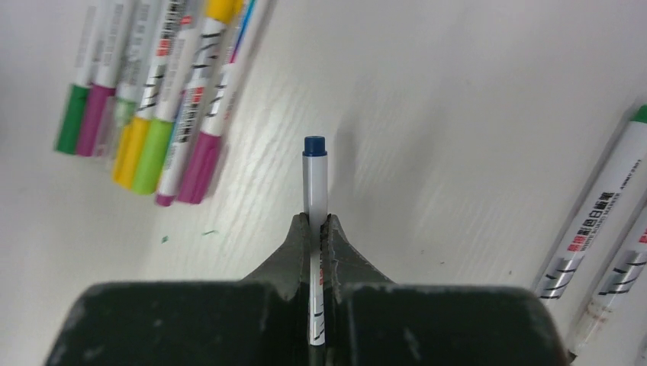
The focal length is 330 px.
### What depth does the camera see the surface at column 209, row 196 at? I need it in mm.
181 mm.

### How far would I have to move to get from the surface at column 457, row 280 to the surface at column 24, row 174 in a straight line? I need it in mm.
258 mm.

### Work out how much farther the surface at column 103, row 162 lies from the camera than the surface at column 484, row 199 does. I need it in mm.
28 mm.

### I'm trying to tell which is farther from the camera, the surface at column 24, row 174 or the surface at column 457, row 280.
The surface at column 24, row 174.

### Camera distance of the surface at column 387, row 273? I need it in mm.
174 mm.

### What's the depth of the surface at column 488, row 247 in this frame? I need it in mm.
163 mm.

